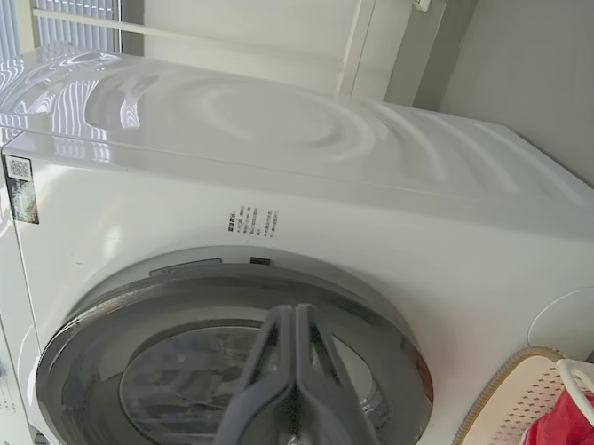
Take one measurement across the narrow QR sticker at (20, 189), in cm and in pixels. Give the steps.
Physical size ≈ 6.4 cm
Endpoints: (15, 156), (25, 222)
Size in pixels = √((25 − 15)² + (222 − 156)²) = 67 px
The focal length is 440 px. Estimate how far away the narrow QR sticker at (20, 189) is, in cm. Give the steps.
Depth = focal length × physical size ÷ size in pixels = 440 × 6.4 ÷ 67 = 42.0 cm
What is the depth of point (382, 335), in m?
0.436
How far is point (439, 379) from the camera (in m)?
0.546
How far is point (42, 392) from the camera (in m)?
0.507
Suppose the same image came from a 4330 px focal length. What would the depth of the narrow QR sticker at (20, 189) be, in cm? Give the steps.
Depth = focal length × physical size ÷ size in pixels = 4330 × 6.4 ÷ 67 = 413.6 cm
